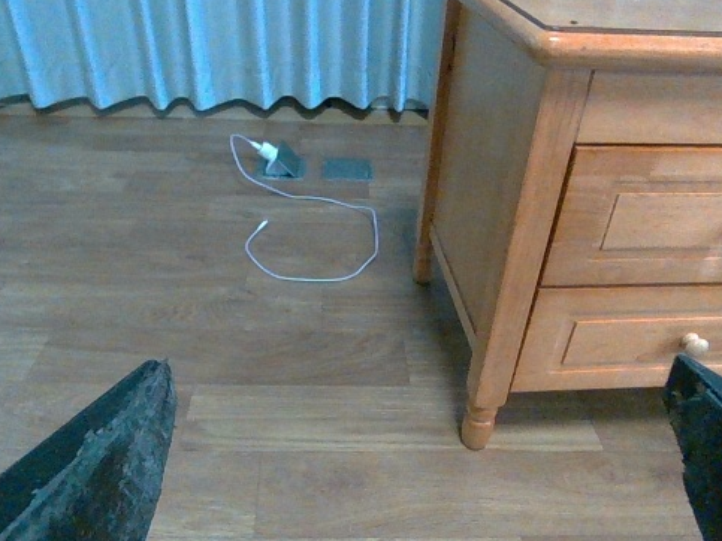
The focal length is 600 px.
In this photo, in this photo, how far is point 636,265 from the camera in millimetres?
579

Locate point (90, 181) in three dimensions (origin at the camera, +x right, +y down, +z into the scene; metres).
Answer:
(-0.607, -0.199, 1.321)

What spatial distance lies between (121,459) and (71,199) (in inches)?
51.94

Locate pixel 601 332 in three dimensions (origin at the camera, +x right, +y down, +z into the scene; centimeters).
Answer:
(25.2, 6.5, 62.7)

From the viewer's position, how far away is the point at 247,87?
1659mm

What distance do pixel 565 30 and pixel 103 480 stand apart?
1.484 ft

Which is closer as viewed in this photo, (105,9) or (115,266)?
(115,266)

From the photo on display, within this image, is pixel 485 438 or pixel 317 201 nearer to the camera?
pixel 485 438

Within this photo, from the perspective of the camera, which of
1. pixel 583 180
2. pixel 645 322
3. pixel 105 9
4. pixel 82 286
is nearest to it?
pixel 583 180

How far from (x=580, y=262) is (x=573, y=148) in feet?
0.39

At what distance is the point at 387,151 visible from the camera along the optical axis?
4.971 feet

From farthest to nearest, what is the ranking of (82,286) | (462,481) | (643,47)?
(82,286) > (462,481) > (643,47)

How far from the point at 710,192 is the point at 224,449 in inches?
23.69

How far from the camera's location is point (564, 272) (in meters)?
0.58

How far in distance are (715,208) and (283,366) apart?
0.58 meters

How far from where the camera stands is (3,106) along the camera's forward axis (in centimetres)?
166.3

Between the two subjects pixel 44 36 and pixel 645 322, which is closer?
pixel 645 322

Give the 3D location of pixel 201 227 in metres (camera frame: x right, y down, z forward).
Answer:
(-0.316, -0.084, 1.173)

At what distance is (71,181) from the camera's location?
131.8cm

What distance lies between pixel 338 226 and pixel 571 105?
2.487ft

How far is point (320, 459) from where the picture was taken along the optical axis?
2.402 ft

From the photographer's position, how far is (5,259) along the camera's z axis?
1059 mm

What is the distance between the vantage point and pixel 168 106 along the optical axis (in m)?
1.66
